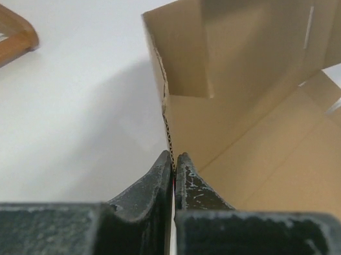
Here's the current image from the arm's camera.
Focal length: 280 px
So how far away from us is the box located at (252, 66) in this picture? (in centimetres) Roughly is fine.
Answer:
30
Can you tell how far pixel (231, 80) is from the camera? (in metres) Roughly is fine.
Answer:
0.29
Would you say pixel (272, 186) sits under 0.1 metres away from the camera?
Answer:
No
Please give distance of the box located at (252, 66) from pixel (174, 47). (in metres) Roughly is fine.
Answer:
0.11
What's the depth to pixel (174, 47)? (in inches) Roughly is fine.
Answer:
9
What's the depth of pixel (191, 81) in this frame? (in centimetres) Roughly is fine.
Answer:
25
